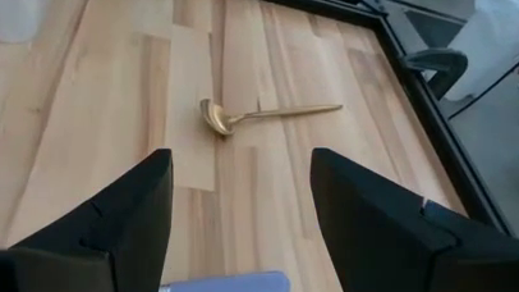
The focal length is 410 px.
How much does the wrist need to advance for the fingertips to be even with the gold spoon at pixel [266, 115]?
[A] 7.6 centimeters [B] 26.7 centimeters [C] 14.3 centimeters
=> [B] 26.7 centimeters
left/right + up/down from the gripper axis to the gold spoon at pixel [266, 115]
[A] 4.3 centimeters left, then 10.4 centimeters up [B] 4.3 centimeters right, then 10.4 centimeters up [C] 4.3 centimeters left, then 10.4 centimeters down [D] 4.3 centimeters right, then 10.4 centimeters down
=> [D] 4.3 centimeters right, then 10.4 centimeters down
